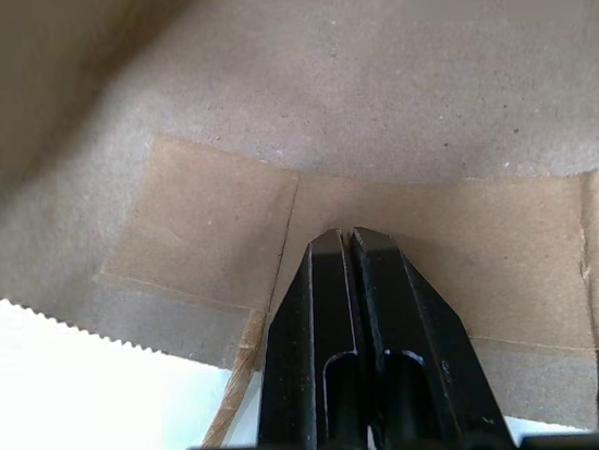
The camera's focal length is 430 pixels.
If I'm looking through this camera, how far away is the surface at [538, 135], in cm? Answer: Depth: 11 cm.
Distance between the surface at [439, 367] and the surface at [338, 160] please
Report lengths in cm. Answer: Best guess: 6 cm.
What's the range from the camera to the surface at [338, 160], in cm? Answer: Around 11 cm.
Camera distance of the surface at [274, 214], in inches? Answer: The surface at [274, 214] sits about 4 in away.
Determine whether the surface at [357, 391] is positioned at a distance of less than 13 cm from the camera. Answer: Yep
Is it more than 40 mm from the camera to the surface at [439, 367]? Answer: Yep
